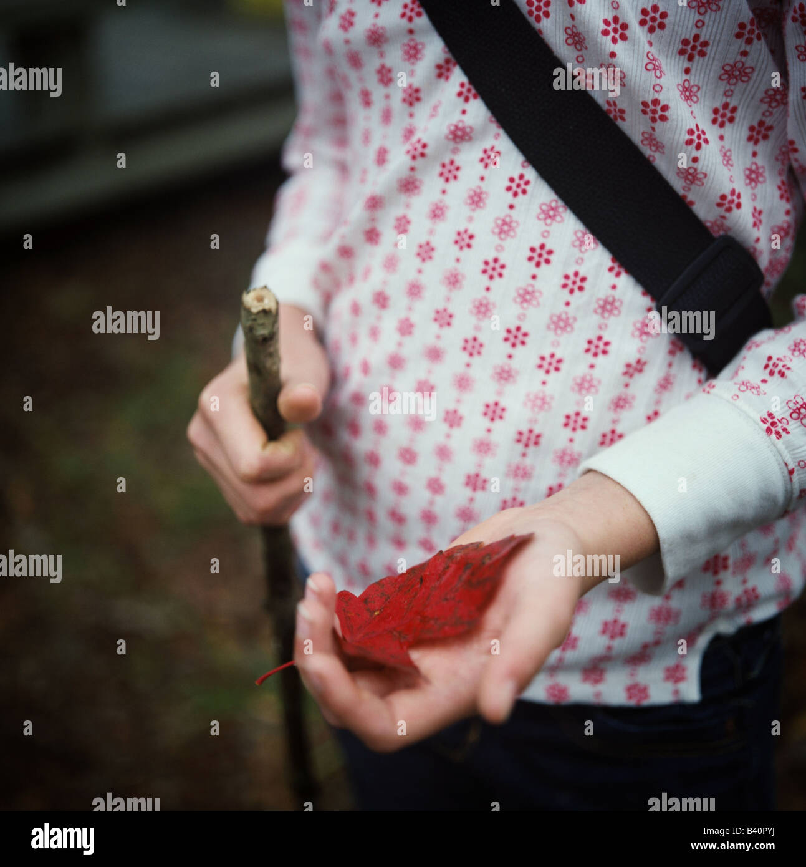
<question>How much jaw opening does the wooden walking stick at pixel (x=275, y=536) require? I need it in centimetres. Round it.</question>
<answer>2 centimetres</answer>
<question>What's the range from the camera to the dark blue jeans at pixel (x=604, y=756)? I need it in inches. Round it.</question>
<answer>26 inches</answer>
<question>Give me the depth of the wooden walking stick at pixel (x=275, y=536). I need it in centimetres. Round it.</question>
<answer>77 centimetres</answer>
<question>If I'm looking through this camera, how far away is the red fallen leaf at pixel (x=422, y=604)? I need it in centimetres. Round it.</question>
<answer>53 centimetres</answer>
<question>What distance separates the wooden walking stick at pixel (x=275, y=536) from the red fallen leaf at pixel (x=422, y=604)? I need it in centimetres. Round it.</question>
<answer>26 centimetres</answer>
